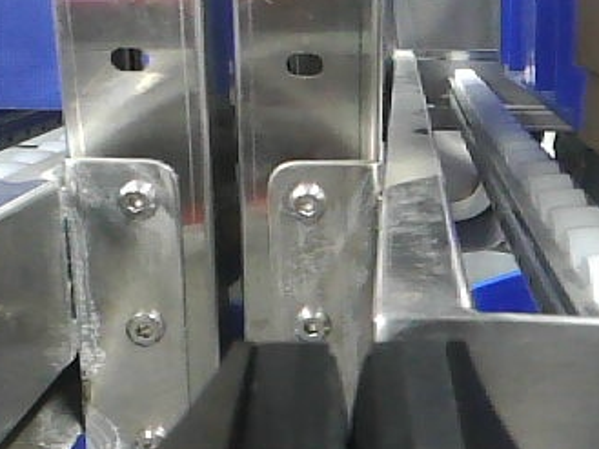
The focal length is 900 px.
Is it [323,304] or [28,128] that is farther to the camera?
[28,128]

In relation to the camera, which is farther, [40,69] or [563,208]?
[40,69]

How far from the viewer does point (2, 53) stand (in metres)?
0.795

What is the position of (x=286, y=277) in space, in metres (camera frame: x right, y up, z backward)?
(-0.005, -0.020, -0.339)

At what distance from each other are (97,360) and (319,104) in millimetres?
118

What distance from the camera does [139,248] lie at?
30.8cm

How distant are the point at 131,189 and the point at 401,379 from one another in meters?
0.216

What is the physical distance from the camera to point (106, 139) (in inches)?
11.37

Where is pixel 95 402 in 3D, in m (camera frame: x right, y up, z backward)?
(-0.070, -0.061, -0.318)

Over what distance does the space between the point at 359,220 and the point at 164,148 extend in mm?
84

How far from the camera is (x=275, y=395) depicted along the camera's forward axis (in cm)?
9.9

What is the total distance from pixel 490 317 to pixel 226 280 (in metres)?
0.148

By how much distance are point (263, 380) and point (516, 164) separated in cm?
33.1

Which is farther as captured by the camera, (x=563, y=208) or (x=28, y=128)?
(x=28, y=128)

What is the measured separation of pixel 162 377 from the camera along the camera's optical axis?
0.324 meters

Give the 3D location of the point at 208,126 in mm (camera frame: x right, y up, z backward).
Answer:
(-29, 31, -282)

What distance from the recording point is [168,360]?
32.2 cm

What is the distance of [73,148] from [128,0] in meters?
0.051

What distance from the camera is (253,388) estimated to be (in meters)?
0.101

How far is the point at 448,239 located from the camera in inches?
10.58

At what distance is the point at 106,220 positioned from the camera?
31.5cm
